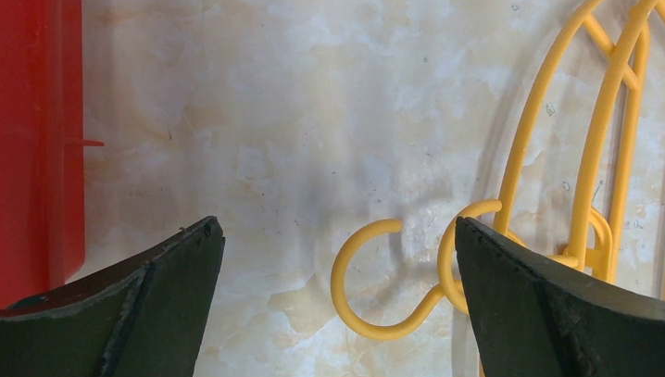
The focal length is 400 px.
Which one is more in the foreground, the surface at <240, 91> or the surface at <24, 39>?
The surface at <24, 39>
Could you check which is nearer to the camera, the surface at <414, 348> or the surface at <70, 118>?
The surface at <70, 118>
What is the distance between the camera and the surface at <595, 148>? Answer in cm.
Approximately 21.7 centimetres
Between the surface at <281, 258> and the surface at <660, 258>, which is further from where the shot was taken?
The surface at <660, 258>
